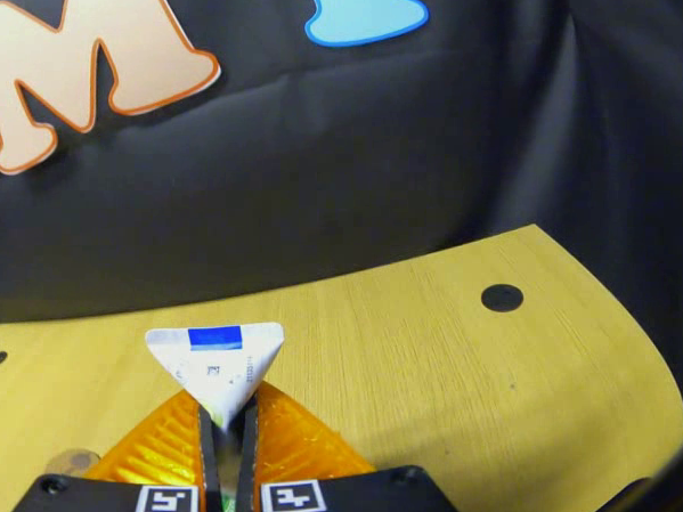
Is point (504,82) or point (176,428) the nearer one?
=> Point (176,428).
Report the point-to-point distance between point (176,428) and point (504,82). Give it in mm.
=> It's about 591 millimeters.
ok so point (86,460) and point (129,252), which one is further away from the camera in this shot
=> The more distant is point (129,252).
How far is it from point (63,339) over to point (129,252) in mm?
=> My estimate is 245 millimeters.
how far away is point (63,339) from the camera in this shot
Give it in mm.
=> It's roughly 494 millimeters from the lens.
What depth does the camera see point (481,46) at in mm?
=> About 419 millimeters from the camera.
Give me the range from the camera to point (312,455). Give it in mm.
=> I'd estimate 92 millimeters.
